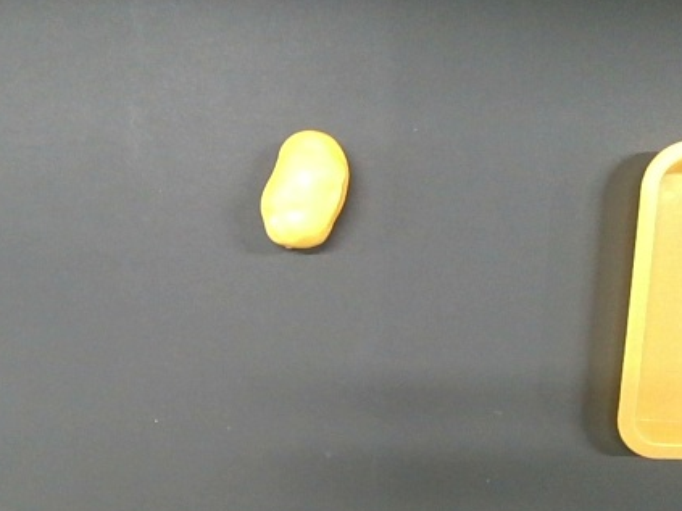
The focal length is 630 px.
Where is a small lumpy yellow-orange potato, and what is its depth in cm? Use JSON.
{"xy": [305, 189], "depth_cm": 48.2}
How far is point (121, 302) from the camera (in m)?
0.55
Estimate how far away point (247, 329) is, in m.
0.55
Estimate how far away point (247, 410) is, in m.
0.56
